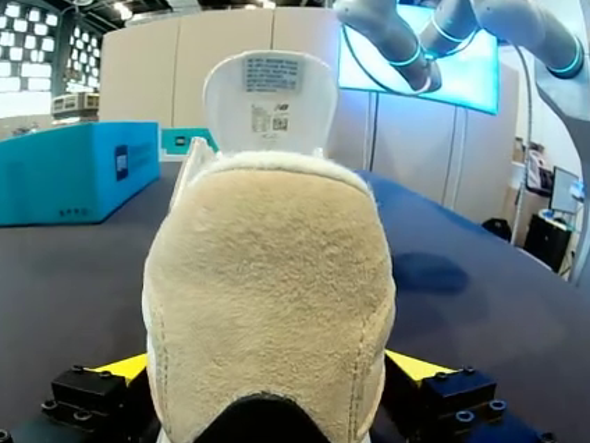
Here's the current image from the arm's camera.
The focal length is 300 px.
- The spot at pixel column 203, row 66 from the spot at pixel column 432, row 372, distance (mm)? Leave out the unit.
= 2453
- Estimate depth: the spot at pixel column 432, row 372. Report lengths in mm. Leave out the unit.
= 79
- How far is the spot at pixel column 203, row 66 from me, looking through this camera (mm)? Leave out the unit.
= 2027
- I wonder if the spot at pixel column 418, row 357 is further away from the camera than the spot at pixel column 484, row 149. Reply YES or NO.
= NO.
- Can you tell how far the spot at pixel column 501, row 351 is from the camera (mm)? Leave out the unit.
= 165
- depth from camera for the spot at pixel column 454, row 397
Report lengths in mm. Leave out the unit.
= 60
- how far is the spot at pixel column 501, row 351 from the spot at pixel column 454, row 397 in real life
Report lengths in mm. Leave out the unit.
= 162
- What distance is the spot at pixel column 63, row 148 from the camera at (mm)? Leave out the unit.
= 295
